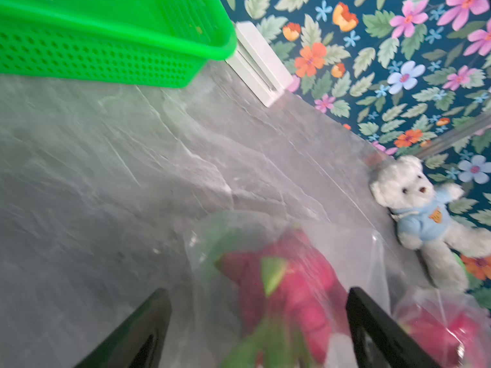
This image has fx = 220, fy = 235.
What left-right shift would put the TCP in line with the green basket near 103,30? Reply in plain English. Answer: The lateral move that lines the hand up with the green basket near 103,30 is 13.8 cm left.
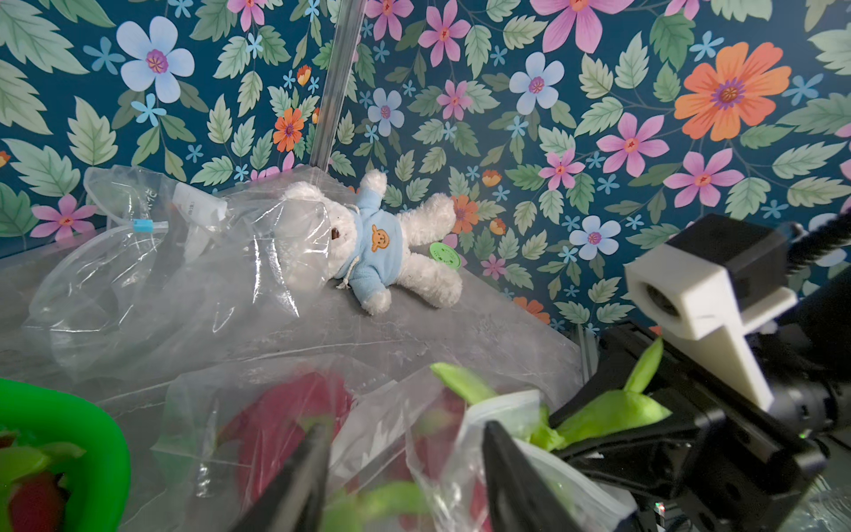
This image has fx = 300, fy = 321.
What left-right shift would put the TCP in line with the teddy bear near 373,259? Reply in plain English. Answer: The lateral move that lines the hand up with the teddy bear near 373,259 is 5.7 cm left.
